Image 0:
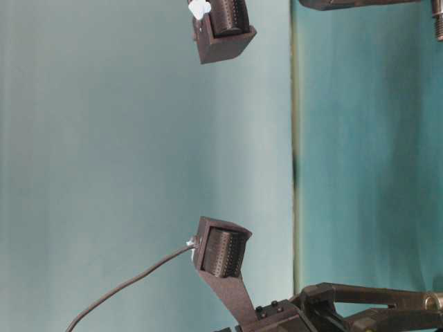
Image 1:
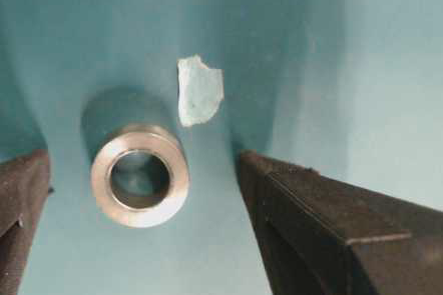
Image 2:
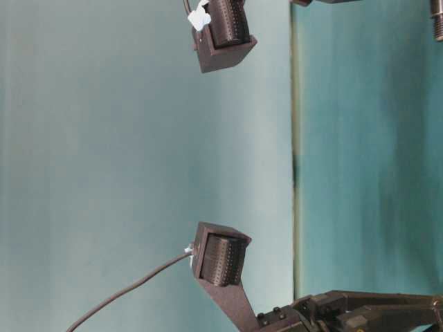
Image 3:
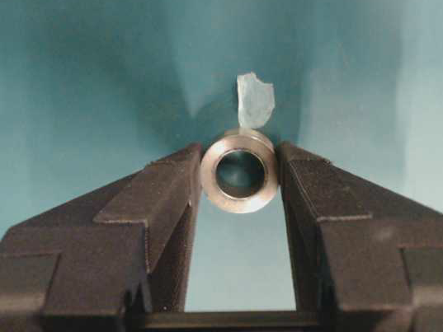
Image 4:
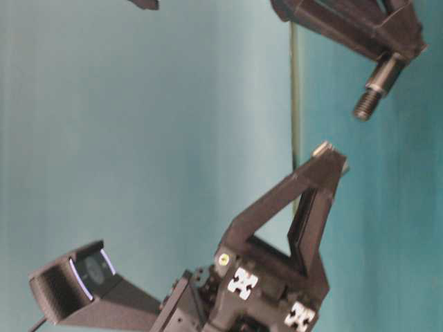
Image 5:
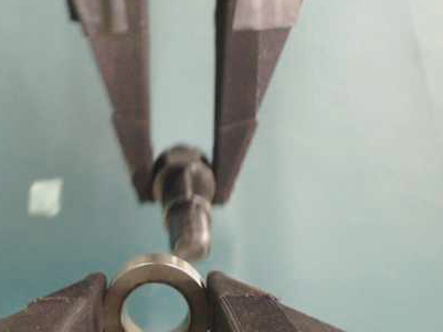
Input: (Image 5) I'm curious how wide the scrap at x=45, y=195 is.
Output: 1.4 centimetres.
